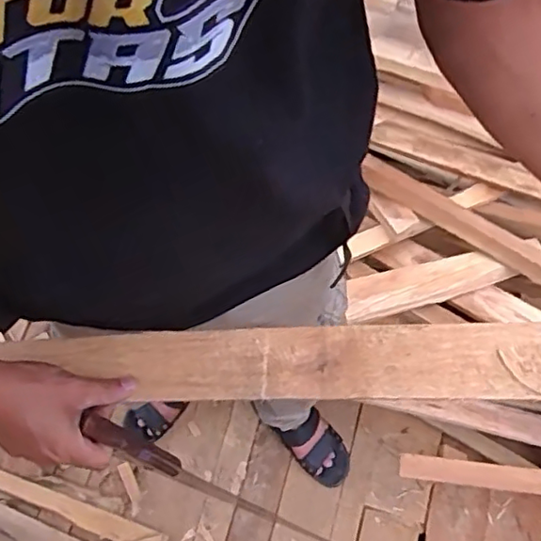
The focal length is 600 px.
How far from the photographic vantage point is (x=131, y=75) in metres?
0.249

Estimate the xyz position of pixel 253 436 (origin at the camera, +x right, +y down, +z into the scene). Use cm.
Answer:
(-3.7, 36.6, 126.3)

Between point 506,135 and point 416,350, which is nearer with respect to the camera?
point 506,135

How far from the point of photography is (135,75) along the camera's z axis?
24.9cm

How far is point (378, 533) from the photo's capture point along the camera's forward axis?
118.0 cm

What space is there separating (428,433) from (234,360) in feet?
2.953

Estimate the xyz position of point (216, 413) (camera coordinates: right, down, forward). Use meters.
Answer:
(-0.119, 0.321, 1.288)

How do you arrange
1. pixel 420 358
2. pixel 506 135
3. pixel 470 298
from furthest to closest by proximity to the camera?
pixel 470 298 → pixel 420 358 → pixel 506 135

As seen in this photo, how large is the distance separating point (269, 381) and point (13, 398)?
0.197 meters

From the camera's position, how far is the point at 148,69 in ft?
0.812

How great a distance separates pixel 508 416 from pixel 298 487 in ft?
1.468

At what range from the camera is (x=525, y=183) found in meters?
1.141

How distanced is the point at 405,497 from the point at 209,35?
3.801ft

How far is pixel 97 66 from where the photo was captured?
24.8cm

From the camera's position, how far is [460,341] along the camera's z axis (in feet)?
1.526

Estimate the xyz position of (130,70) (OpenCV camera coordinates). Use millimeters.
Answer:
(-55, -75, 247)

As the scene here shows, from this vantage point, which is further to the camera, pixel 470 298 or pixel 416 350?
pixel 470 298

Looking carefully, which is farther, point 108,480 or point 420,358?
point 108,480

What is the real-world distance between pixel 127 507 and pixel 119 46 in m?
1.126

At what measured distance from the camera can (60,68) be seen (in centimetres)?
25.2

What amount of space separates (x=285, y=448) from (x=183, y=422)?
230 millimetres

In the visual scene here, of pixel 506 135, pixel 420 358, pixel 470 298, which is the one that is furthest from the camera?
pixel 470 298

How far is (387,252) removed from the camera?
125.2 centimetres
